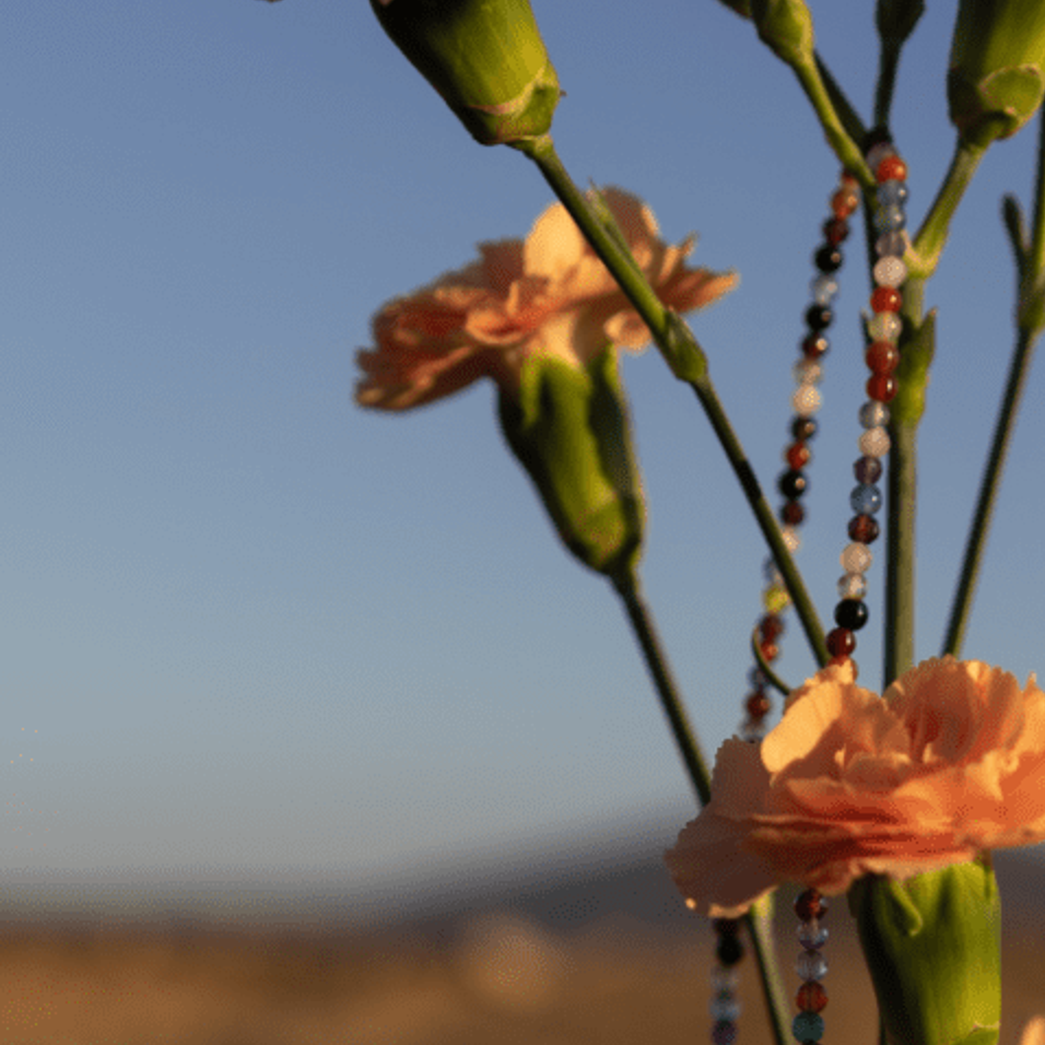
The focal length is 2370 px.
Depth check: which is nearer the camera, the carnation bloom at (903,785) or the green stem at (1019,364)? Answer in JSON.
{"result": "carnation bloom"}
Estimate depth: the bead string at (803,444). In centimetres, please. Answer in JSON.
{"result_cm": 30.1}
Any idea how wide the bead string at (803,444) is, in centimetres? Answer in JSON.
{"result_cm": 0.3}
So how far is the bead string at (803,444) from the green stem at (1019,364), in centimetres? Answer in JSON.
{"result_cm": 3.1}
